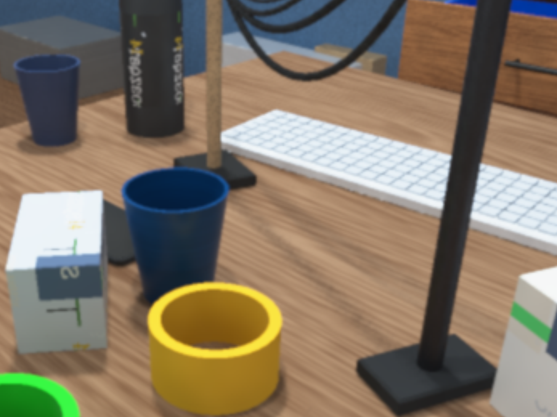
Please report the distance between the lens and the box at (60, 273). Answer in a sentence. In camera coordinates, the box at (60, 273) has a depth of 535 mm.
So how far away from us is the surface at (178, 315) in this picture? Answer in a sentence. In camera coordinates, the surface at (178, 315) has a depth of 560 mm.
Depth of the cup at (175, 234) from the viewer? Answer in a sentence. Seen from the camera, the cup at (175, 234) lies at a depth of 581 mm.
